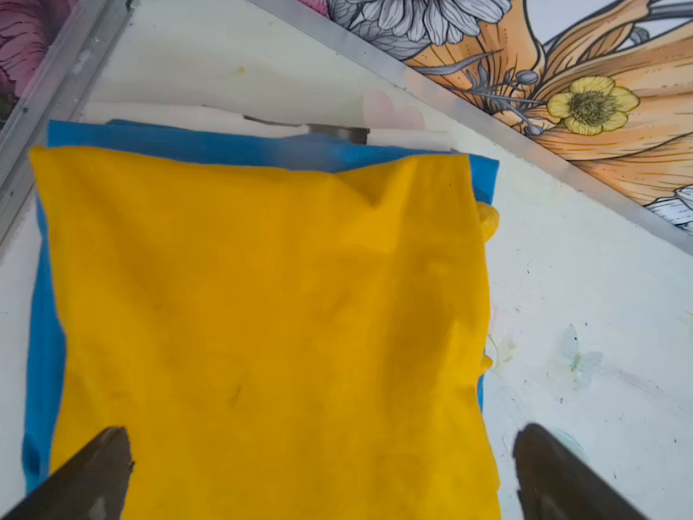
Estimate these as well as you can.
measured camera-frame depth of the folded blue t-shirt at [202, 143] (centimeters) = 20.8
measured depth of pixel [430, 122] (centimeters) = 30.5
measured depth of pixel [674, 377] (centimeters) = 37.1
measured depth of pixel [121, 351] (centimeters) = 16.5
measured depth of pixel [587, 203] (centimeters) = 35.3
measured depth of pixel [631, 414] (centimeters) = 35.1
